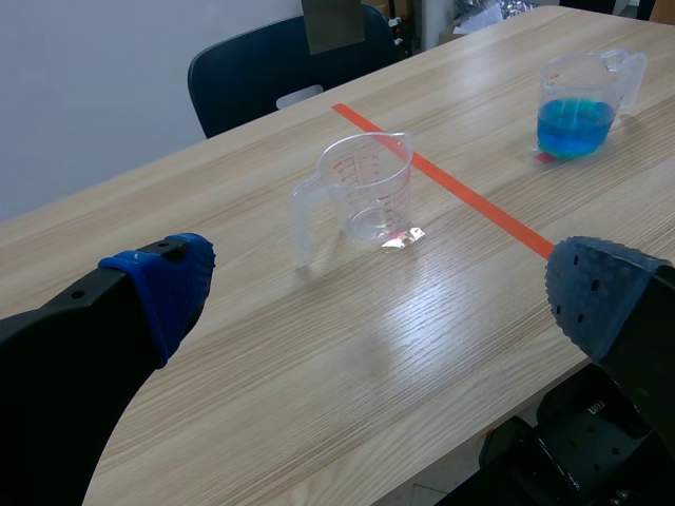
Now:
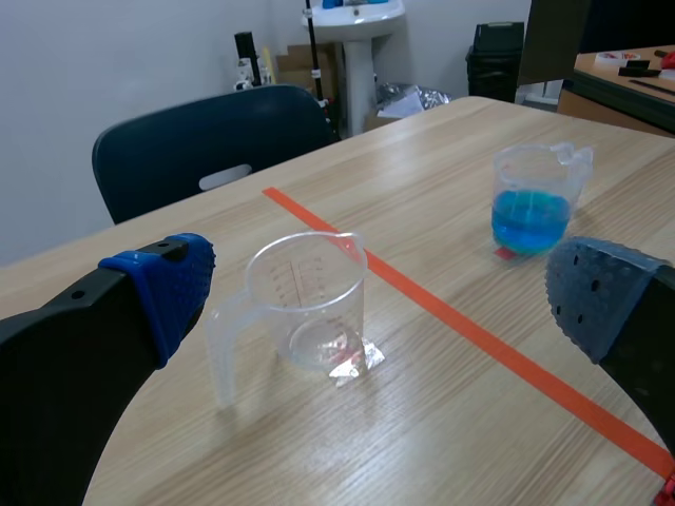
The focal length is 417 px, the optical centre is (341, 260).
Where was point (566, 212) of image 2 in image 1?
[608, 117]
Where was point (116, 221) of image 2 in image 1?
[207, 136]
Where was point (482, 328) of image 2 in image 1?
[511, 216]
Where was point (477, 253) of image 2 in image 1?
[519, 157]
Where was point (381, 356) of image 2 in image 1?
[423, 234]
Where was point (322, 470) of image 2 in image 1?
[370, 306]
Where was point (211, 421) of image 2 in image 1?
[291, 274]
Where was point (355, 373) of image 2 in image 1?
[401, 245]
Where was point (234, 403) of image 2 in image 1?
[308, 263]
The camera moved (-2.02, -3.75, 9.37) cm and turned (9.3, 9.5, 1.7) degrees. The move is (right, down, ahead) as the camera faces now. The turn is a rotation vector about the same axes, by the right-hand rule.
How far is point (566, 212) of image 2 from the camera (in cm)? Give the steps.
Match in image 1: (608, 117)
Lens distortion: small
Corrected for the turn = (608, 117) rotated by (-9.3, -9.5, -1.7) degrees = (508, 192)
Shift in x = 508 − 566 = -58 px
Pixels from centre = 508 − 341 = 167 px
Depth = (focal length × move right − pixels from centre × move ahead) / shift = (417 × (-2.02) − 167 × 9.37) / (-58) = (-842.34 − 1564.79) / (-58) = -2407.13 / (-58) = 41.5 cm
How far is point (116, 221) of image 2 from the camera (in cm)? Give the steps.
Match in image 1: (207, 136)
Lens distortion: small
Corrected for the turn = (207, 136) rotated by (-9.3, -9.5, -1.7) degrees = (129, 206)
Shift in y = 206 − 221 = -15 px
Pixels from centre = 206 − 260 = -54 px
Depth = (focal length × move down − pixels from centre × move ahead) / shift = (417 × (-3.75) − (-54) × 9.37) / (-15) = (-1563.75 − (-505.98)) / (-15) = -1057.77 / (-15) = 70.5 cm
